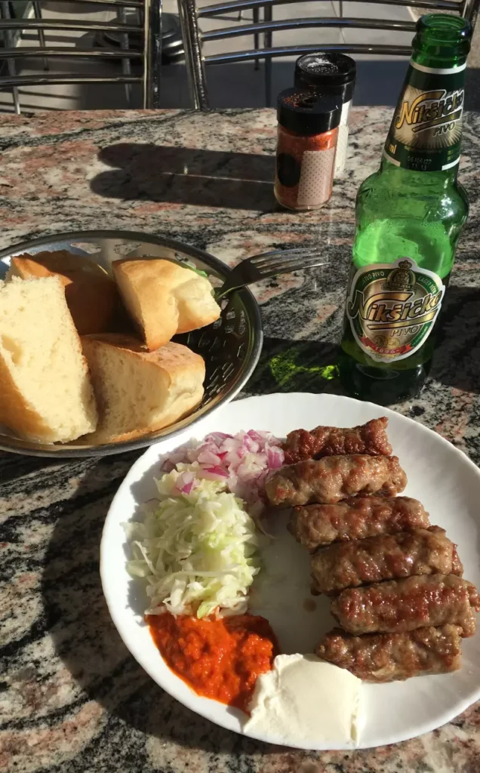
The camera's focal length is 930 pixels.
Q: Distance of the grilled cevapi sausage located at (384, 558) from camera < 340 mm? Reply YES or NO.
A: NO
Q: Give me the range from the camera to the metal fork located at (270, 266). Measure in millimeters. Number only.
A: 612
Q: distance from camera to the spice shaker located at (330, 85), in millimeters? Number only.
A: 699
Q: Between the metal fork located at (270, 266) and the green beer bottle located at (410, 224), how far is it, in millimeters? Number only.
A: 101
Q: what is distance of the green beer bottle located at (410, 224) to the camera
Measure in millimeters. Number only.
A: 555
Q: How far from the grilled cevapi sausage located at (384, 558) is the bread slice located at (140, 386), in millimeters? Number only.
A: 169
